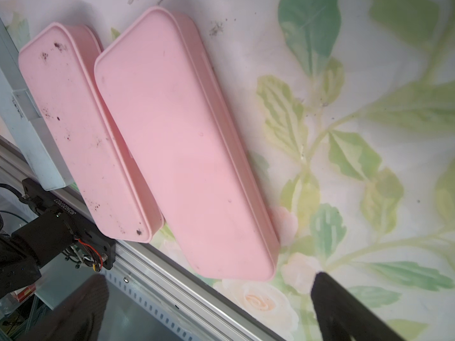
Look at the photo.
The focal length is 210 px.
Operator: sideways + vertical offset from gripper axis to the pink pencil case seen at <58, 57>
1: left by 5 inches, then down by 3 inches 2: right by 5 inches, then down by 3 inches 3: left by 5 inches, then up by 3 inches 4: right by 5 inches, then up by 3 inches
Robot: 3
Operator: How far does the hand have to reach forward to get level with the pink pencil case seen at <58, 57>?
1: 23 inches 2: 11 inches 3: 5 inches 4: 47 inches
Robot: 3
